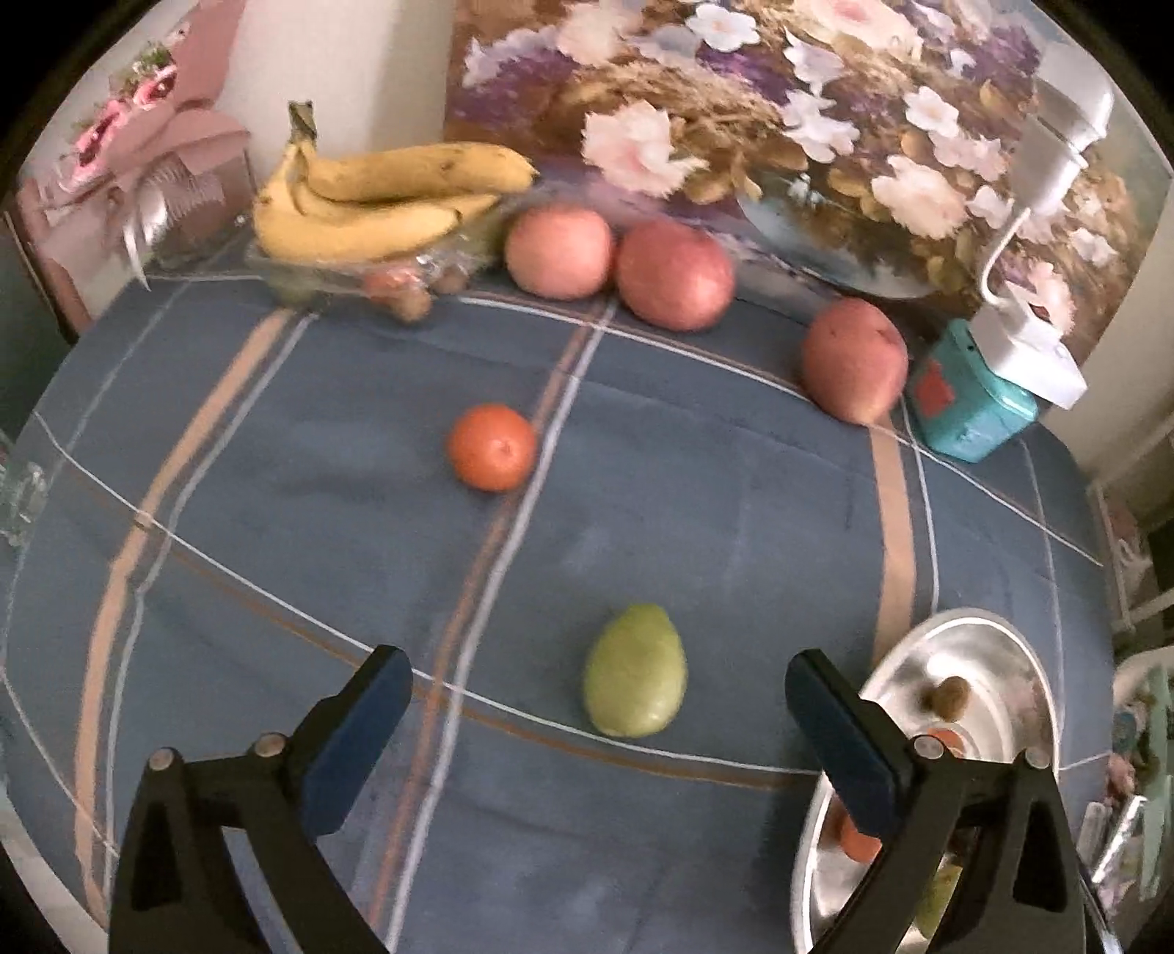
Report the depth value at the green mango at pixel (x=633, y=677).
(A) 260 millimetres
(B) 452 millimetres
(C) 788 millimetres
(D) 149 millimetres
D
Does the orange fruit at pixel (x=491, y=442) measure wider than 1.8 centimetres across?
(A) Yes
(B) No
A
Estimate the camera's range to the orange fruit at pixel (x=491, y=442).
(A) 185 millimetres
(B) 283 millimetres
A
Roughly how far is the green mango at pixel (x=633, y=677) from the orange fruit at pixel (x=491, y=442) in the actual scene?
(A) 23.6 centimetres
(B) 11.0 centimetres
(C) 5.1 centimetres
B
